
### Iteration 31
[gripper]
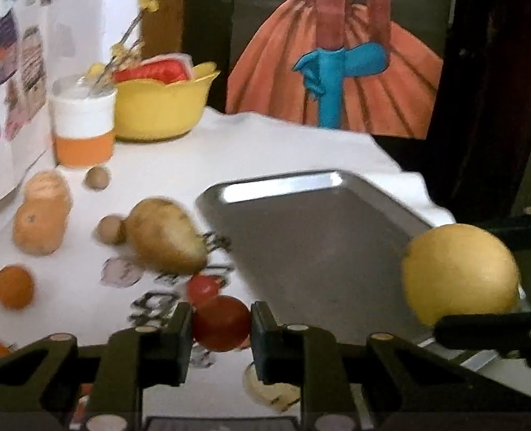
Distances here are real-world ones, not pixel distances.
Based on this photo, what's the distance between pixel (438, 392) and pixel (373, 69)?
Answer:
100.8cm
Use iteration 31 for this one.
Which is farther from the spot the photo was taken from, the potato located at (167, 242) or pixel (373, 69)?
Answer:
pixel (373, 69)
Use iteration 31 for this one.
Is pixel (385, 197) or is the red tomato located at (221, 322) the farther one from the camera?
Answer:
pixel (385, 197)

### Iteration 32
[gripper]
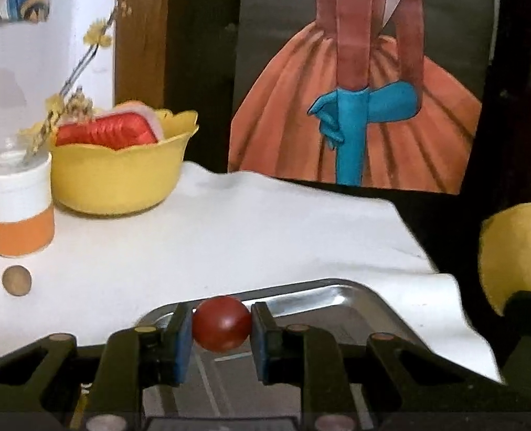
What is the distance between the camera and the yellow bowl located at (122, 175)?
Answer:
38.2cm
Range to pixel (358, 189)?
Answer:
88.8cm
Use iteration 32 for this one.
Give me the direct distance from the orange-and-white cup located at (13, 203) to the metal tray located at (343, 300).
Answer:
31.2cm
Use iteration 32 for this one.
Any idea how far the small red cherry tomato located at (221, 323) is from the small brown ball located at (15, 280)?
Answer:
23.6cm

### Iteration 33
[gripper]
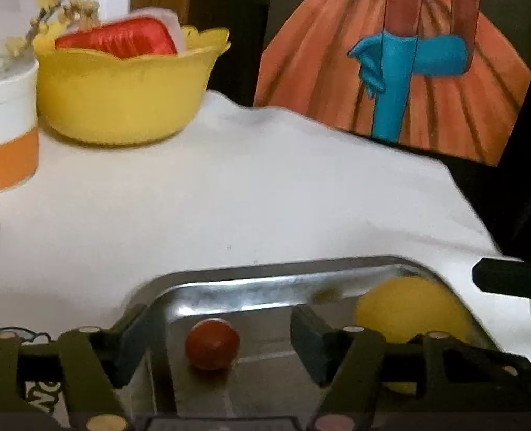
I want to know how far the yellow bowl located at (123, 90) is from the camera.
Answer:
28.1cm
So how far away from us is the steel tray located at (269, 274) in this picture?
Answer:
22.1cm
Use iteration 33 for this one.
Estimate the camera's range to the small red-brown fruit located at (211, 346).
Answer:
16.8cm
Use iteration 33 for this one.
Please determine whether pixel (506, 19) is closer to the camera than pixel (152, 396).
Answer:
no

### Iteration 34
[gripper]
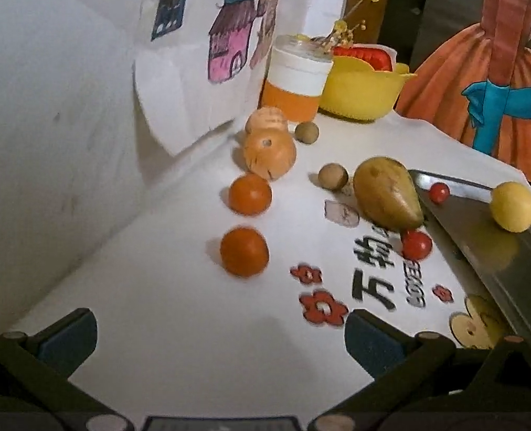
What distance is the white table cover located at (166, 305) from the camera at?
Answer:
19.5cm
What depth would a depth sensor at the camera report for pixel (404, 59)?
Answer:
87.6cm
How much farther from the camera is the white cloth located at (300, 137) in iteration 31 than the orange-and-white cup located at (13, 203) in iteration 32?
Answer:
33.9cm

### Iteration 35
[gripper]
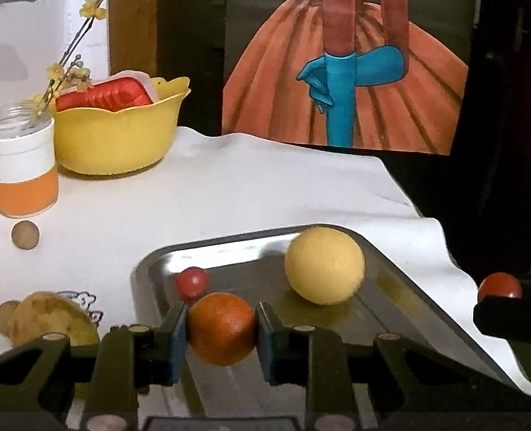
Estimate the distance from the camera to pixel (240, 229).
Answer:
38.0cm

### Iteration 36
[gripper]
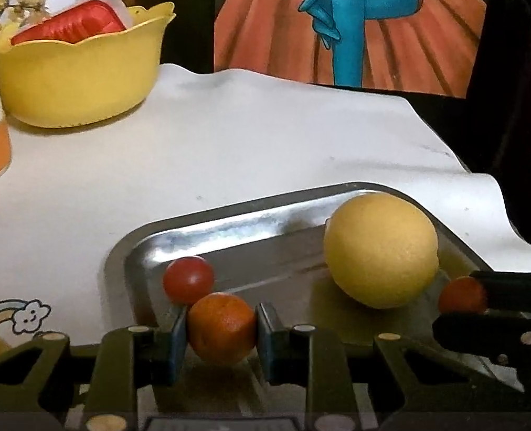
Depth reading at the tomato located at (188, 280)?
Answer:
18.1cm
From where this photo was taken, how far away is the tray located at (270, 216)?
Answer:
23.9cm
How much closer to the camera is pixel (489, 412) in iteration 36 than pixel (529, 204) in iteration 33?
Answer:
78.0cm
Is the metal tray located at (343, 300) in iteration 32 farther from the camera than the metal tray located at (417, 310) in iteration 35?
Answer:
yes
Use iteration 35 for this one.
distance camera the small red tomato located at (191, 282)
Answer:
27.6cm
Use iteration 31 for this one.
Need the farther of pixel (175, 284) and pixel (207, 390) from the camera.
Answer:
pixel (175, 284)
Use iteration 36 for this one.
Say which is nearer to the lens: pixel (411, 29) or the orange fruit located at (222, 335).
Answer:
the orange fruit located at (222, 335)
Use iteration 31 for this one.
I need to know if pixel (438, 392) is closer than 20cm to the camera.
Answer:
yes
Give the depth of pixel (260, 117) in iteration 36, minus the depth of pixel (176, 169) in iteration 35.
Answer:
-10.5cm
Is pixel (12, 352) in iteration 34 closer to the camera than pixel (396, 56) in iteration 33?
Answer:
yes
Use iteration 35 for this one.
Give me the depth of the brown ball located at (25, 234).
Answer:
30.2cm
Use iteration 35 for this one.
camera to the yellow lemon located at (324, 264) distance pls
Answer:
26.7cm
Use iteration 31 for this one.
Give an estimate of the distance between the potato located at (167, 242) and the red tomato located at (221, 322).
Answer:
15.1cm
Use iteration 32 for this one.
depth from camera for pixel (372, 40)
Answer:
74.0cm
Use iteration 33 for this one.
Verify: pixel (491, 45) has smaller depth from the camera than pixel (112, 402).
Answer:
no
